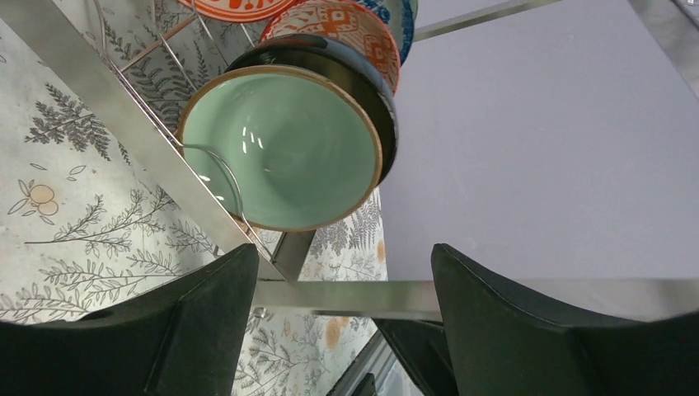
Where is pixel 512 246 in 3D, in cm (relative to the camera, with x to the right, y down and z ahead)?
(28.9, 8.0, 63.4)

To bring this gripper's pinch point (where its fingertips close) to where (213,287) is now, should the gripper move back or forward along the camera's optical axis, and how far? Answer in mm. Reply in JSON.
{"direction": "back", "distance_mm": 53}

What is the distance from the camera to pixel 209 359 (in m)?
0.094

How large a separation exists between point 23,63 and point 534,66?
0.641 meters

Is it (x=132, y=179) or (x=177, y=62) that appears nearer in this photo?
(x=132, y=179)

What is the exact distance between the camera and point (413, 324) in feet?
0.919

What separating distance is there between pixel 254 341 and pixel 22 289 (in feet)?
0.611

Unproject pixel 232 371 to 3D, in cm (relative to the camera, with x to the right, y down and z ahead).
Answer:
(-3.8, 5.4, 11.3)

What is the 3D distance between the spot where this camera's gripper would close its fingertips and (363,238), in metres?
0.424

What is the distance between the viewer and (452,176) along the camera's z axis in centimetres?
65.7

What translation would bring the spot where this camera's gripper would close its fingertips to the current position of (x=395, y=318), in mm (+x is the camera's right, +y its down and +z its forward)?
(27, 46, 48)

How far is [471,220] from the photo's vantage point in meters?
0.654

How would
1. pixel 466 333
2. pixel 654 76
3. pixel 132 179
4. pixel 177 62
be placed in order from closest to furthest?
pixel 466 333
pixel 132 179
pixel 177 62
pixel 654 76

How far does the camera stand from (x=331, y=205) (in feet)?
0.809

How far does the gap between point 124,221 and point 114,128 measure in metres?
0.079

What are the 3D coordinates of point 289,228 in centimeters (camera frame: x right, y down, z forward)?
(-4.4, 1.9, 25.2)

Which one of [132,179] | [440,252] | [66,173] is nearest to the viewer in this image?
[440,252]

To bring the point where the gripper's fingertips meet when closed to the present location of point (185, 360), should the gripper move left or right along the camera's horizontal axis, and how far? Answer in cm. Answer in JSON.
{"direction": "left", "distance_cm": 3.6}

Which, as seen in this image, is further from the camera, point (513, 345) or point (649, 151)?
point (649, 151)

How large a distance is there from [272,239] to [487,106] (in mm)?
463

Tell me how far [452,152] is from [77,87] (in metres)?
0.588

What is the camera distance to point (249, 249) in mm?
134

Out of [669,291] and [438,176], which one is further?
[438,176]

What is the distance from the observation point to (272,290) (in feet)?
0.777

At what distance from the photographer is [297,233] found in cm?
27.5

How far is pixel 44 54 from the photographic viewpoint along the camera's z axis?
0.456 feet

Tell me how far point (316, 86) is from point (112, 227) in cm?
14.9
